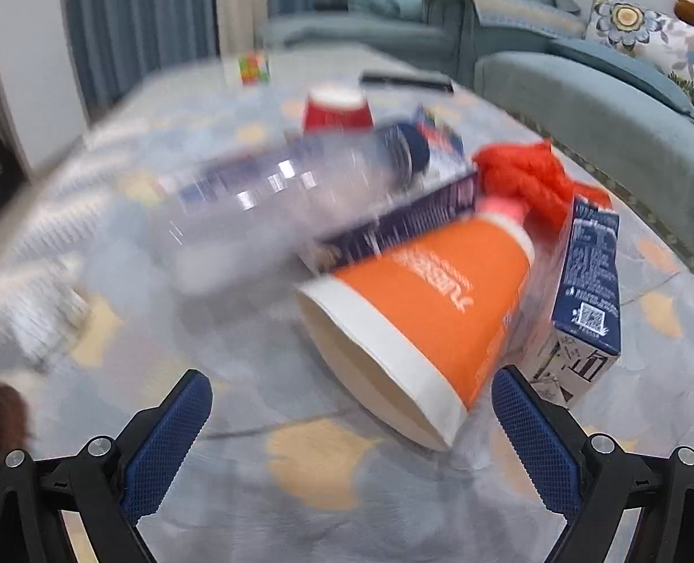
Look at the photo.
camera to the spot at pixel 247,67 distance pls 58.7 cm
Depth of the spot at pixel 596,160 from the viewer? 76.2 cm
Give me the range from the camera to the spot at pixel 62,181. 36.3 cm
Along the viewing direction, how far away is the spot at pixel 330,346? 16.0 cm
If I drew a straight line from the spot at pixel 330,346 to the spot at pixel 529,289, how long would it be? 14.0 cm
